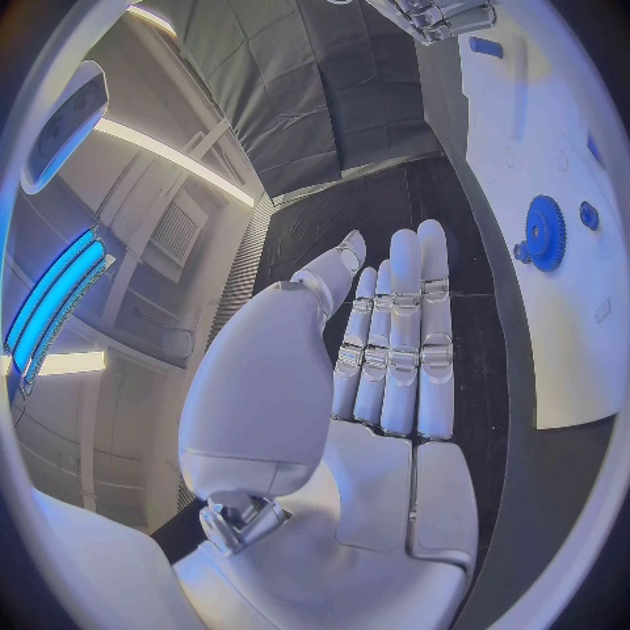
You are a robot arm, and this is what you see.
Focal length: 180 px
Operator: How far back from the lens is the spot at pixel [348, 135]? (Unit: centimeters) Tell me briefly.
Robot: The spot at pixel [348, 135] appears at a camera distance of 84.7 cm.
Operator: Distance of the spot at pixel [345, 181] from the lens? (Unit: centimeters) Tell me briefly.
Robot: The camera is separated from the spot at pixel [345, 181] by 107.4 cm.
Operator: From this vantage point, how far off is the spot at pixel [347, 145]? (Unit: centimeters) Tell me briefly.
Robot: The z-distance from the camera to the spot at pixel [347, 145] is 90.1 cm.
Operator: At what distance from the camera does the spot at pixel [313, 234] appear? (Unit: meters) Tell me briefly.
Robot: From the viewpoint of this photo, the spot at pixel [313, 234] is 1.034 m away.
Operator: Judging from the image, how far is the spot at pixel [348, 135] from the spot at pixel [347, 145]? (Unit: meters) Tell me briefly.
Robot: The spot at pixel [348, 135] and the spot at pixel [347, 145] are 0.056 m apart.
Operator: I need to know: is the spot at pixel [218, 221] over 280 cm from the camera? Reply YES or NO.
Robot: NO.
